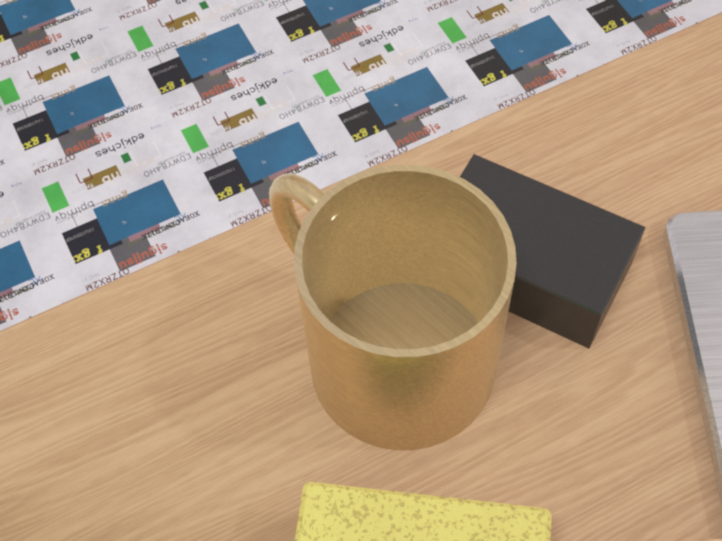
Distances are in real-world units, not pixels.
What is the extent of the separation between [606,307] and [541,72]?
0.93 metres

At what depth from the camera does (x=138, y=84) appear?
136.5cm

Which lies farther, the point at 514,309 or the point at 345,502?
the point at 514,309

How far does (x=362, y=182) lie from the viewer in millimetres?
428

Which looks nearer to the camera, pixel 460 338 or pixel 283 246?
pixel 460 338

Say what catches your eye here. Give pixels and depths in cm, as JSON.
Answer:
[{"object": "box", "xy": [559, 251], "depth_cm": 47.7}]

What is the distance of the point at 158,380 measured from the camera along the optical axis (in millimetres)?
489

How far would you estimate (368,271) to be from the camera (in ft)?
1.61

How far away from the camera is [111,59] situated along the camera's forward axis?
1.39 metres

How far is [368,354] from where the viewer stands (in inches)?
15.43

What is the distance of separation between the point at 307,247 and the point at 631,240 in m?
0.15

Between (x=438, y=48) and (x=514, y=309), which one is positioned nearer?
(x=514, y=309)

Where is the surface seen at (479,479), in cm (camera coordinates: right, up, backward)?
(4.9, -8.7, -46.3)

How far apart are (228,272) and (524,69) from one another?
91.9cm

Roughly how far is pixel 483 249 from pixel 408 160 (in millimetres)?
112

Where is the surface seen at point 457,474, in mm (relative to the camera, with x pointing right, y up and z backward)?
(40, -85, -464)

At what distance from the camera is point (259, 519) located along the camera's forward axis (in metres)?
0.46

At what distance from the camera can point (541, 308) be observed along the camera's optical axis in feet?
1.58
